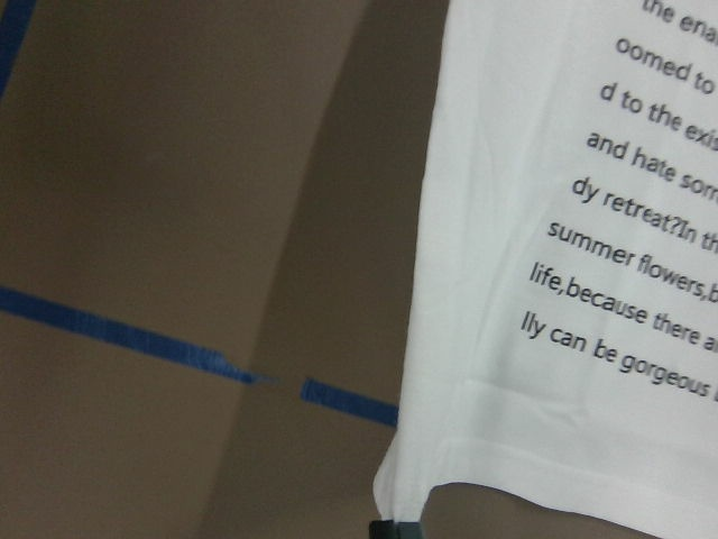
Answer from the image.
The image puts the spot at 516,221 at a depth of twenty-one centimetres.
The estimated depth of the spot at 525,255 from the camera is twenty-one centimetres.
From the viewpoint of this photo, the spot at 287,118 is twenty-two centimetres away.
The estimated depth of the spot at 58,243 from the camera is twenty-one centimetres.
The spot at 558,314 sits twenty-two centimetres from the camera.
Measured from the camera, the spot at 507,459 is twenty-three centimetres away.
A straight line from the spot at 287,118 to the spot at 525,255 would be twelve centimetres long.
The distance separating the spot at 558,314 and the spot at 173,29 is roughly twenty centimetres.
